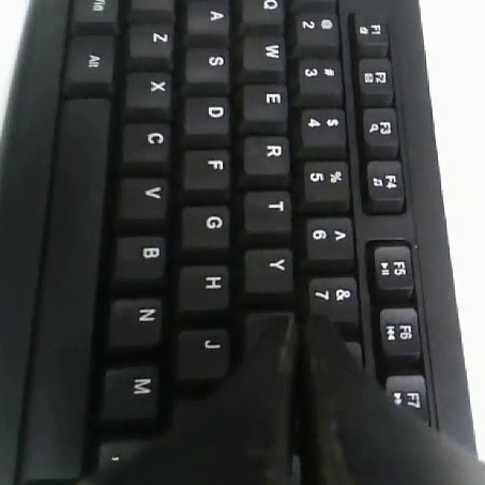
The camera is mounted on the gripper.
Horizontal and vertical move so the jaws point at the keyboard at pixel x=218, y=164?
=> 2.5 cm left, 3.6 cm up
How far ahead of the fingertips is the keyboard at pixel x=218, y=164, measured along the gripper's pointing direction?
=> 6.6 cm
